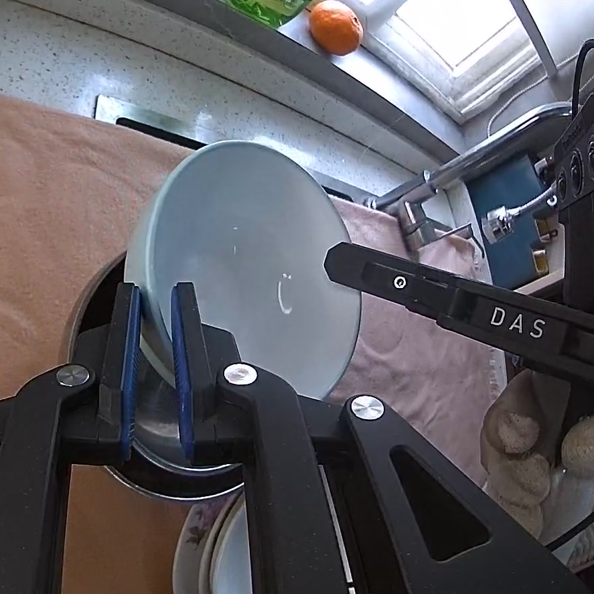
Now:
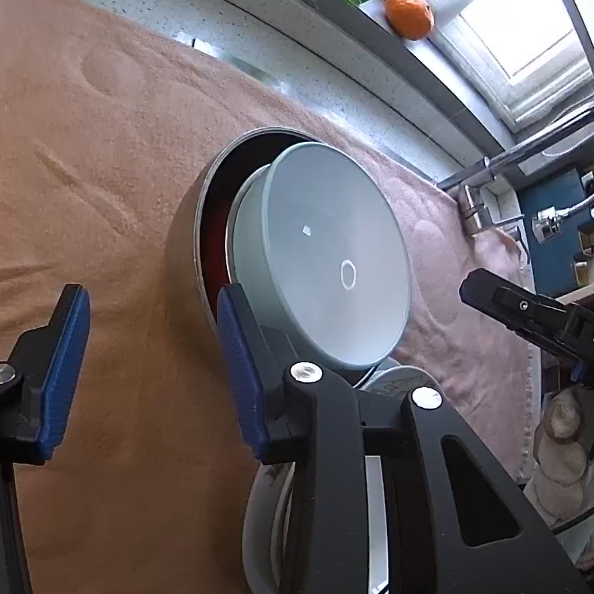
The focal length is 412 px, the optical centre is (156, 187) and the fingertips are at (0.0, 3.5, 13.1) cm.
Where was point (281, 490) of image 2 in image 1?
[203, 551]
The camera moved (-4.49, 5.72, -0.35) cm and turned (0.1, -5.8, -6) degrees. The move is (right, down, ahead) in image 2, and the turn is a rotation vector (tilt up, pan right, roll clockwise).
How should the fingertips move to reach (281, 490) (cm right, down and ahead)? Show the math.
In image 1: (203, 551)
Lens distortion: too large to triangulate
Depth ≈ 16.8 cm
Right of the camera ≈ 6.7 cm
Down from the camera ≈ 16.1 cm
From the fingertips = (right, down, depth) - fingertips = (6.7, 16.1, 16.8) - (0.0, 3.5, 13.1) = (6.7, 12.6, 3.7) cm
Between the fingers? no
